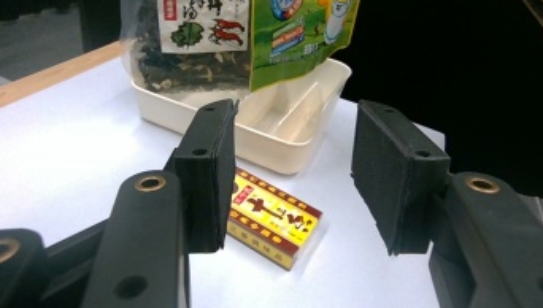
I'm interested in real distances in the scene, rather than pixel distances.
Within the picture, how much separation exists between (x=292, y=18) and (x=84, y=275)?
24.6 cm

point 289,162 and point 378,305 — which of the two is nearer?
point 378,305

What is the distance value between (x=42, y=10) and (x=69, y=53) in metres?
0.556

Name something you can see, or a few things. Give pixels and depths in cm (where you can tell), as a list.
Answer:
- clear bag (186, 26)
- tray (286, 134)
- box (273, 219): 30.3 cm

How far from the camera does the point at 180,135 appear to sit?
0.410 meters

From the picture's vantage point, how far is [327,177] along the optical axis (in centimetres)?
39.5

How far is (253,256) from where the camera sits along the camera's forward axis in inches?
11.76

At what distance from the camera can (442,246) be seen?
0.079 meters

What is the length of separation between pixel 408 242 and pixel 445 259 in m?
0.011

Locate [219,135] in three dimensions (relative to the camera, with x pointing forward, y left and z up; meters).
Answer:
(0.090, 0.013, 0.005)

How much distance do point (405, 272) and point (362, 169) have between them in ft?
0.797

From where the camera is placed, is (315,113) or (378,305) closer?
(378,305)

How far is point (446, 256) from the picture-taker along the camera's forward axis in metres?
0.077

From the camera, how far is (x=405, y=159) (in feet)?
0.261

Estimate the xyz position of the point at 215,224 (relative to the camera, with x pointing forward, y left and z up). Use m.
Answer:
(0.086, 0.014, -0.017)

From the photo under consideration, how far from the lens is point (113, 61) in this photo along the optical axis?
0.532 metres

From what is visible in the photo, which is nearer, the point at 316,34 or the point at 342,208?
the point at 316,34

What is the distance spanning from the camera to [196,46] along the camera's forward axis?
38.7 centimetres
